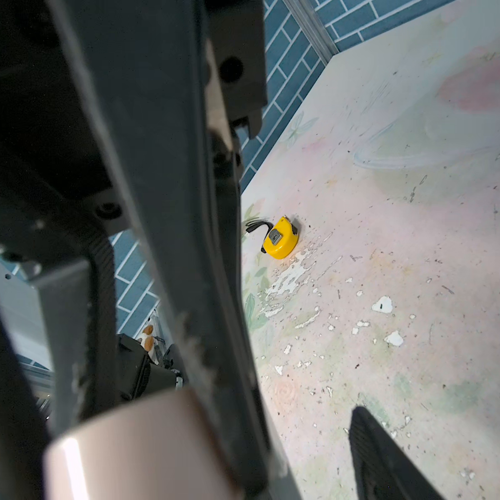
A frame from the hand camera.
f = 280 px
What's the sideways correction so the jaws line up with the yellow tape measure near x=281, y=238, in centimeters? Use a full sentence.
The sideways correction needed to align the end effector with the yellow tape measure near x=281, y=238 is 3.6cm right.
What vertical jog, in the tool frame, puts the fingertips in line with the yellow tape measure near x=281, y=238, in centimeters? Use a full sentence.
In the end effector's frame, the vertical correction needed to align with the yellow tape measure near x=281, y=238 is 8.1cm down.
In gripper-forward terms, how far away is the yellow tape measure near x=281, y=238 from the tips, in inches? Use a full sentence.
Counting only the direction the gripper points, the yellow tape measure near x=281, y=238 is ahead of the jaw tips by 13.7in.
